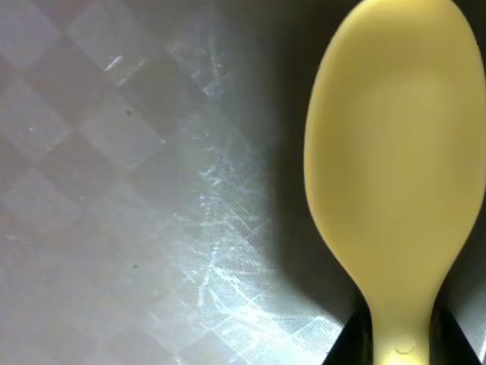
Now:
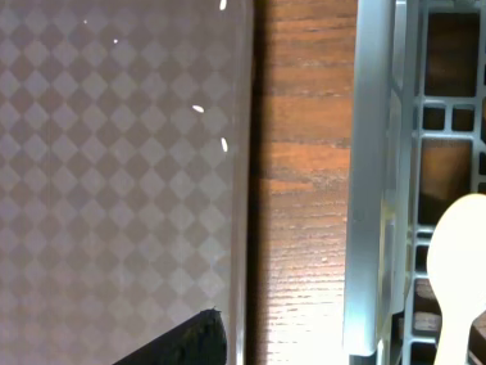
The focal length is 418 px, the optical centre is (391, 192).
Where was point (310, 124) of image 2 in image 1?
out of view
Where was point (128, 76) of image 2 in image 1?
out of view
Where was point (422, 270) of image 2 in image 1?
out of view
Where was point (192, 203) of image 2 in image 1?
out of view
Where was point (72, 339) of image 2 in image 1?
[73, 208]
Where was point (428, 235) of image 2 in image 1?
out of view
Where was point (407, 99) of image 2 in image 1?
out of view
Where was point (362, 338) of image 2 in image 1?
out of view
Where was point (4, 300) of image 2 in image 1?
out of view
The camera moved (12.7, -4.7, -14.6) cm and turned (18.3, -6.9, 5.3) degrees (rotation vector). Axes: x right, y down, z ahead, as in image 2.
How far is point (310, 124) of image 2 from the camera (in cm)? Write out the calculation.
In image 1: out of view, so can't triangulate
Depth ≈ 22.0 cm
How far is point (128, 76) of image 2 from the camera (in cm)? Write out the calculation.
In image 1: out of view, so can't triangulate
Depth ≈ 22.6 cm
